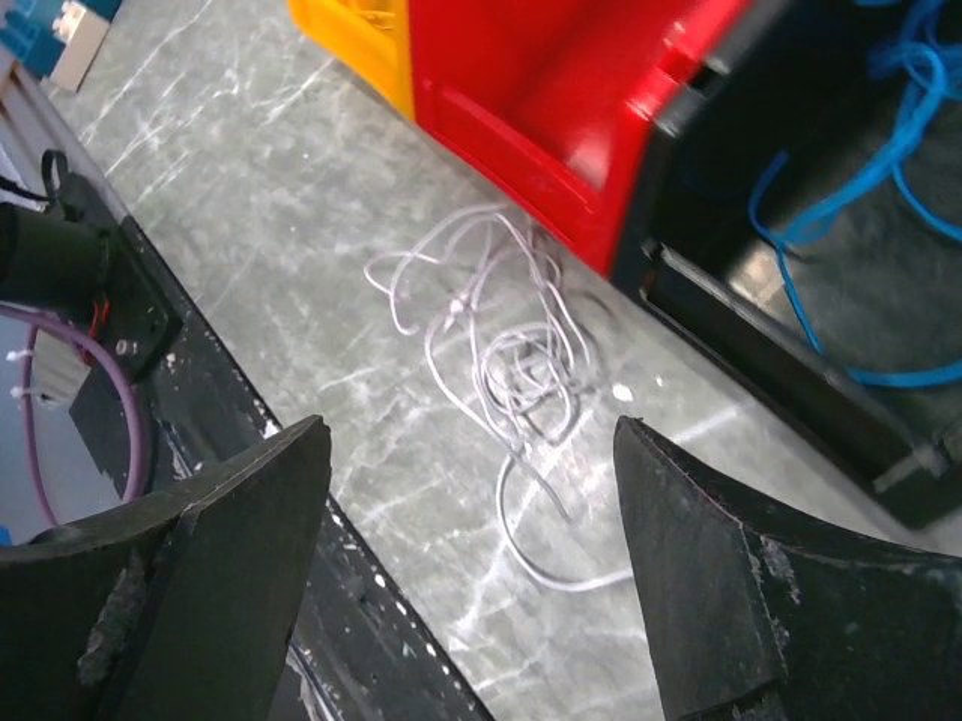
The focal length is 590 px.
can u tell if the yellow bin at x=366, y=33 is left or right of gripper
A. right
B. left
B. left
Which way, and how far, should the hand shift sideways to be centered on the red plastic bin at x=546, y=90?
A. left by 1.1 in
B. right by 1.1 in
B. right by 1.1 in
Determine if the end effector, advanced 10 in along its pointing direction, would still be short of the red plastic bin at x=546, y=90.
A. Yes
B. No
B. No
